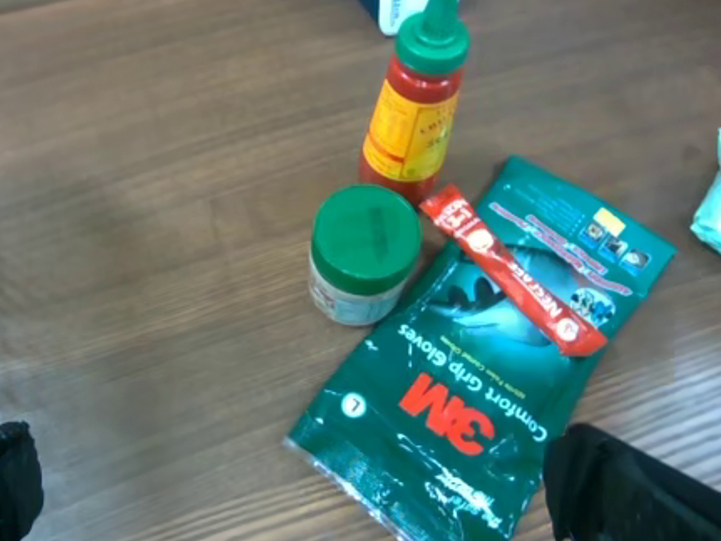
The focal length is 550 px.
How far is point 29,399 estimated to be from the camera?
34.3cm

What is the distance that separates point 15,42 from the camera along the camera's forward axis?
479 mm

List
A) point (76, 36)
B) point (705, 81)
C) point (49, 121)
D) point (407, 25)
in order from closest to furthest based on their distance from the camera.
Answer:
1. point (407, 25)
2. point (49, 121)
3. point (76, 36)
4. point (705, 81)

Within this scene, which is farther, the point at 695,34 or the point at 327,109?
the point at 695,34

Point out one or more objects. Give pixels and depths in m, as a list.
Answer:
- red strip (512, 270): 0.402 m
- bottle (409, 116): 0.342 m
- green pouch (464, 412): 0.357 m

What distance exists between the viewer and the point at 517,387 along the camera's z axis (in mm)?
367

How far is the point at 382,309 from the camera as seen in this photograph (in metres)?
0.365

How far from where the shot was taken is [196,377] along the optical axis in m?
0.362

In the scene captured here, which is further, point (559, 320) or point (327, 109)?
point (327, 109)

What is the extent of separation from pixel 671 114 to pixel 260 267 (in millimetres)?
390

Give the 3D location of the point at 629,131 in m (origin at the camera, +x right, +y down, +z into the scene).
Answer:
(0.232, -0.121, 0.495)

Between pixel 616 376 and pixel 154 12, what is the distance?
51.3 centimetres

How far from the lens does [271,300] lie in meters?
0.392

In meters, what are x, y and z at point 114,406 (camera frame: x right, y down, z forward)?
(-0.165, 0.091, 0.348)

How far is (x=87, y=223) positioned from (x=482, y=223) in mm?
302

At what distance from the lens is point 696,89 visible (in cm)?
52.5

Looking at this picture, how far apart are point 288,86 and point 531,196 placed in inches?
9.05

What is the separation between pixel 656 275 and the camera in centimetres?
42.3
